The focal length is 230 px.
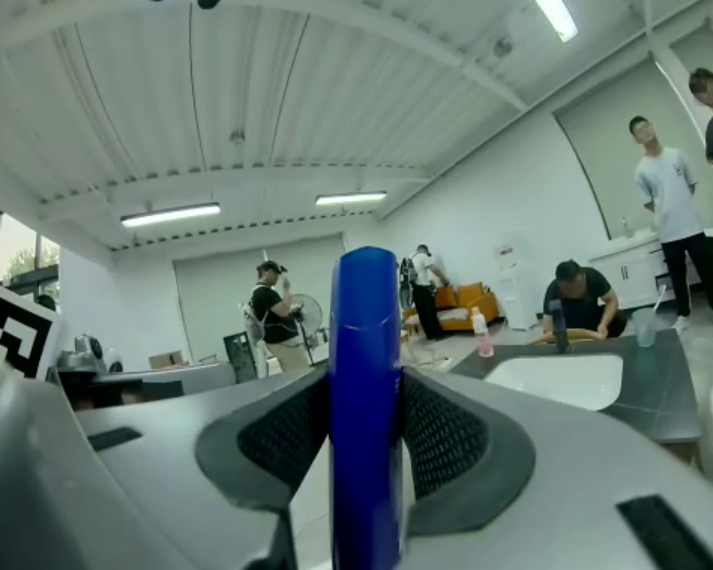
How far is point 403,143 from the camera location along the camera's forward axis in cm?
254.7

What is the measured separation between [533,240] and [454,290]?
149.8 cm

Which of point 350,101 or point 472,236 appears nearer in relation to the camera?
point 350,101

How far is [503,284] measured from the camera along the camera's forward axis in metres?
2.644

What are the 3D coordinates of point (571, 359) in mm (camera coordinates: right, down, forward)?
(684, 261, 545)

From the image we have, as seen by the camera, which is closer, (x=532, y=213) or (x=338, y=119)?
(x=338, y=119)

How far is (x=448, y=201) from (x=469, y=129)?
1.247m

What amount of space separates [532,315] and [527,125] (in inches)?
99.45

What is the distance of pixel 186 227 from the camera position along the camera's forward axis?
3.129 meters

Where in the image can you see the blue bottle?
[364,420]

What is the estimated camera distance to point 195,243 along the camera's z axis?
357.1 centimetres

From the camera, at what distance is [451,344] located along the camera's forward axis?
10.205ft

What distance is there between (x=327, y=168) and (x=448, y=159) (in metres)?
1.912

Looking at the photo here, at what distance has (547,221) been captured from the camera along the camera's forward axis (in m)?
2.241

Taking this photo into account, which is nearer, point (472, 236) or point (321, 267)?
point (472, 236)

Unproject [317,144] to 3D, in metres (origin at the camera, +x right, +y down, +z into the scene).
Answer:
(-0.450, -1.536, 2.201)

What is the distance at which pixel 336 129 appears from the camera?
2025 millimetres

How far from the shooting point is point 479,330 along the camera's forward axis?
2.790 feet
